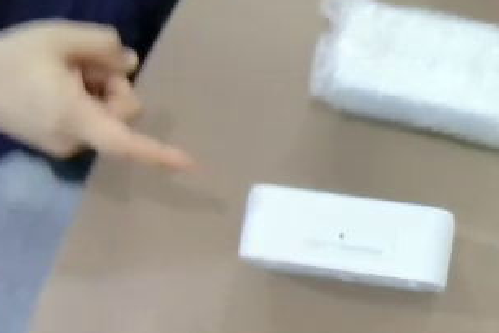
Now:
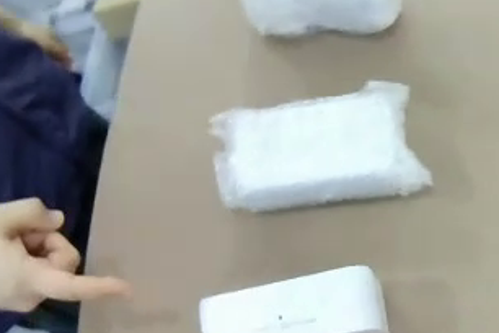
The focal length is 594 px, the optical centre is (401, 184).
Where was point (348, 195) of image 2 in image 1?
[447, 129]
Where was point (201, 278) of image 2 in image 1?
[252, 161]
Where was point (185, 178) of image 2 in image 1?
[268, 50]
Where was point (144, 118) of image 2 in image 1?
out of view
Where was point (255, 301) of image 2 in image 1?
[319, 208]
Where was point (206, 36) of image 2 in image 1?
out of view
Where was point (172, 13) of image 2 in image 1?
out of view
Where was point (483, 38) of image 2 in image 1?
out of view
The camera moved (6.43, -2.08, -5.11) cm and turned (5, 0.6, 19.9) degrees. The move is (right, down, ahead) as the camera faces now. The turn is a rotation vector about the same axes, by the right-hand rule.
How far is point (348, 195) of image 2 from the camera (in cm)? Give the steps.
In image 1: (447, 129)
Lens distortion: small
With the camera's turn undone = (447, 129) rotated by (-5, -0.6, -19.9) degrees = (428, 169)
Shift in x = 428 - 348 = 80 px
Pixels from centre = 428 - 401 = 27 px
Depth = (focal length · move right - pixels from centre · move ahead) / shift = (594 · 6.43 - 27 · (-5.11)) / 80 = (3819.42 - (-137.97)) / 80 = 3957.39 / 80 = 49.5 cm
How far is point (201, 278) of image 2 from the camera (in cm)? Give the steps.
In image 1: (252, 161)
Lens distortion: too large to triangulate
Depth by eye ≈ 50.3 cm
